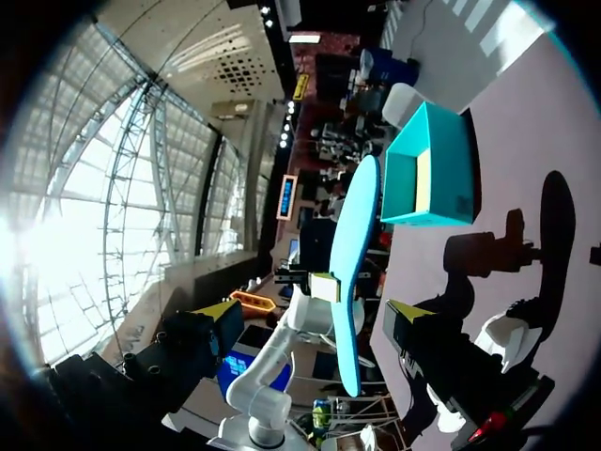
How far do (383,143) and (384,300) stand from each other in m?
3.620

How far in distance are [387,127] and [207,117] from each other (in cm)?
517.8

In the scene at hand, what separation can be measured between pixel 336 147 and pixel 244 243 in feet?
14.952

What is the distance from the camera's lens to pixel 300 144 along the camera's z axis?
247.66 inches

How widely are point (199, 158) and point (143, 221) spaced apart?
2.560 meters

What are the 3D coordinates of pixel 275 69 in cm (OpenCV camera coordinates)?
(-111.0, -469.6, 427.6)

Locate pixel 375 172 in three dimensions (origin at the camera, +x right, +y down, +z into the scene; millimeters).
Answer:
(53, -50, 159)

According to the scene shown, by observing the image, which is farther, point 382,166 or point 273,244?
point 273,244

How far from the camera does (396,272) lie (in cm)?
82.1

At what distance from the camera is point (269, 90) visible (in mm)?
5004

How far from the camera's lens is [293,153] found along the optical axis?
650.1 cm

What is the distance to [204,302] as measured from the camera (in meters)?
5.018

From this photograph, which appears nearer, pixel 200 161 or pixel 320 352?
pixel 320 352

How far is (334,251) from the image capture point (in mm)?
218

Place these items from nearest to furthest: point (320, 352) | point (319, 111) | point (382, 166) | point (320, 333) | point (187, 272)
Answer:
point (320, 333) < point (320, 352) < point (382, 166) < point (187, 272) < point (319, 111)

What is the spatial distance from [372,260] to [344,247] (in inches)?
103.05

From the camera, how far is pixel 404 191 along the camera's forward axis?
2.343ft

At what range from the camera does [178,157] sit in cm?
414.5

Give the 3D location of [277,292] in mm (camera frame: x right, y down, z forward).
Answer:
(-1221, 2070, 6379)

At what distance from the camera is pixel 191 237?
483.8cm

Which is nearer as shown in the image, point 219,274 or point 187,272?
point 187,272

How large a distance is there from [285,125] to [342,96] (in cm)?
223.2

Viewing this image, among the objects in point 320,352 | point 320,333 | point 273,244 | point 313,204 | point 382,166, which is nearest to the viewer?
point 320,333
